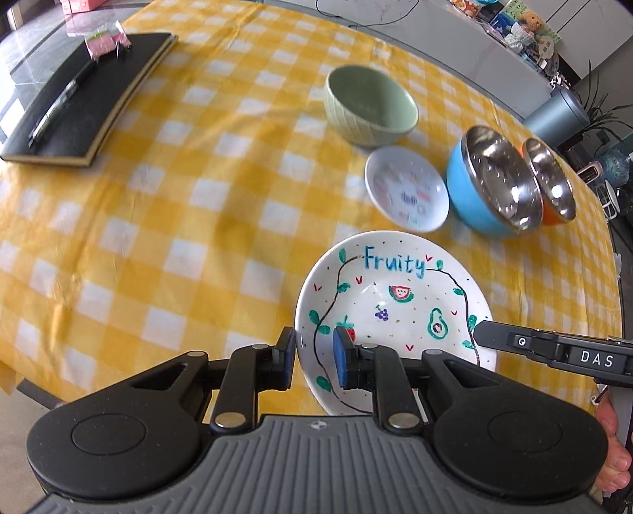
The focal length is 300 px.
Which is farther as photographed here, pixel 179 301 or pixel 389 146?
pixel 389 146

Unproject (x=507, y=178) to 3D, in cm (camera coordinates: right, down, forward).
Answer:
(22.4, -10.0, 28.5)

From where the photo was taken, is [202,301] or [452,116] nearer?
[202,301]

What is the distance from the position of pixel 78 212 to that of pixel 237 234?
14.9 cm

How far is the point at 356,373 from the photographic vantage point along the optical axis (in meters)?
0.10

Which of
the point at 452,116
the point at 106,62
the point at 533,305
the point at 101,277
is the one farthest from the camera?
the point at 452,116

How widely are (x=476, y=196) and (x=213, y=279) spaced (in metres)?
0.24

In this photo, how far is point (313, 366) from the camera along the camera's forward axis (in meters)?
0.15

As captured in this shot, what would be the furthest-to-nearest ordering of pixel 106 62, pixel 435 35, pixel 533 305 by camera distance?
pixel 435 35, pixel 533 305, pixel 106 62

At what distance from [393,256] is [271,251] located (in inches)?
3.77

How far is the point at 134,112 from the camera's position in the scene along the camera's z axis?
0.23 m

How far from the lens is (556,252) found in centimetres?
36.0

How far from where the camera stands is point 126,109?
0.745 feet

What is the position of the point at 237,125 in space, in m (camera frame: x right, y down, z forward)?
(-0.077, -0.133, 0.256)

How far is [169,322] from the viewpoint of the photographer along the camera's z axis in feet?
0.64

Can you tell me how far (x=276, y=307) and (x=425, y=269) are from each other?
0.365 ft

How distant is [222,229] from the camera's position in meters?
0.22

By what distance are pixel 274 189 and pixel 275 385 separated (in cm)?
18.4

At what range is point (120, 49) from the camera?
0.698ft

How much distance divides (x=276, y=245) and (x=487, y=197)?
0.19 m

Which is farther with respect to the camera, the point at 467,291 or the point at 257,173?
the point at 257,173

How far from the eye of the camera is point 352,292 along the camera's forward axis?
0.585ft

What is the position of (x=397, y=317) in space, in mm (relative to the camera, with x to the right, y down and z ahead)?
(51, 34, 183)
